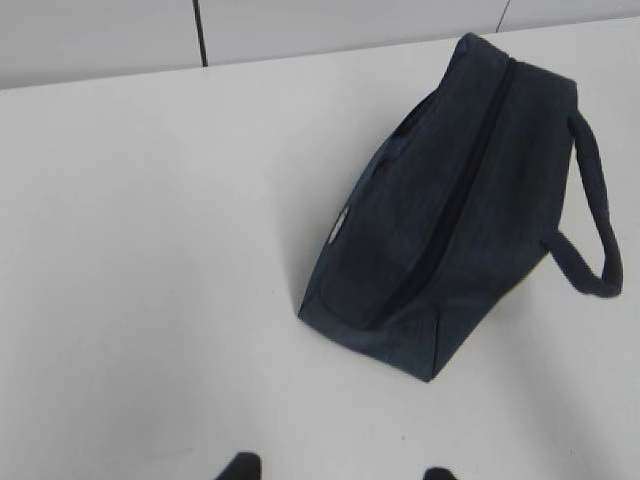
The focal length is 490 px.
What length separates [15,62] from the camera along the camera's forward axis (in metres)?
0.515

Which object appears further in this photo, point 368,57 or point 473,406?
point 368,57

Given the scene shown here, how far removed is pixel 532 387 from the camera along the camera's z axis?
411 mm

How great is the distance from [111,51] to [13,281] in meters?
0.261

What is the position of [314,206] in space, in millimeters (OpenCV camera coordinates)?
(-5, -17, 472)

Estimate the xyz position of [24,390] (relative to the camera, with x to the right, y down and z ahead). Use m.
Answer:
(-0.228, 0.128, 0.382)

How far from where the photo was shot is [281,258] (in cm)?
44.9

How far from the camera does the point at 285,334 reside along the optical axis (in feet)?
1.369

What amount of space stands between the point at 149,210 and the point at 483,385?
334 millimetres

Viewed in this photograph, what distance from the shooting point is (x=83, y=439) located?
1.209 ft

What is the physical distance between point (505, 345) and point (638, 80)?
0.379 metres

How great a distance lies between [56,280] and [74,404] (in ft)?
0.355

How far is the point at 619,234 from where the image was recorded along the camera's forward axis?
1.594 ft

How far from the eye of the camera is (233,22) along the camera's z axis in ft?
1.811

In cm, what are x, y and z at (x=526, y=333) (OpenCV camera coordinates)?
(18.0, 9.6, 43.2)

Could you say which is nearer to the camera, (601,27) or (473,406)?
(473,406)

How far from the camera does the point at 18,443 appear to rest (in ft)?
1.194

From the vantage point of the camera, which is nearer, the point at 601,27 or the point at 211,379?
the point at 211,379

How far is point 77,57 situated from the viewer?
0.529 meters

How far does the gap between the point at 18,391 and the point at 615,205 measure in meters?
0.563

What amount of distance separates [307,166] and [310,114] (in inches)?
2.56
